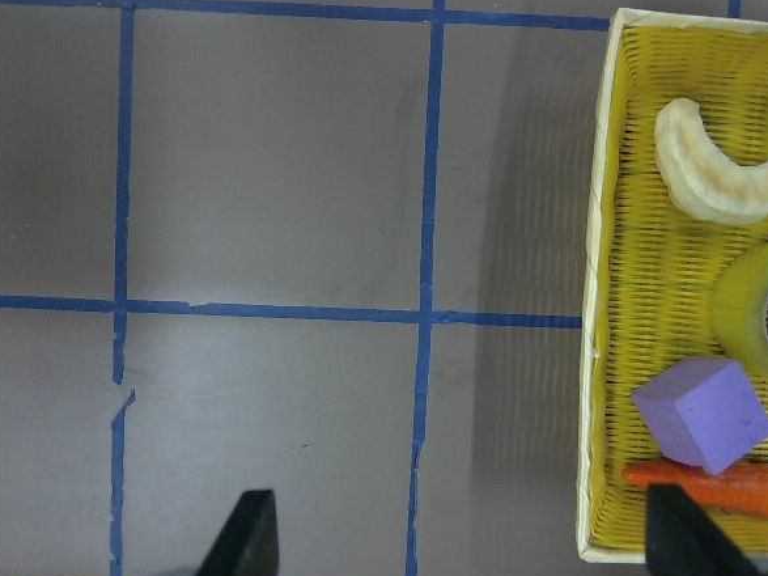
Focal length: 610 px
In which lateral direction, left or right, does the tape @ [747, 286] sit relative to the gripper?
right

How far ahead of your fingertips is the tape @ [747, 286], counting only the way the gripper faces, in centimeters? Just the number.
29.3

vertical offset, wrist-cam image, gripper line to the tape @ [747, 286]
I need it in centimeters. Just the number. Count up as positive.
2.5

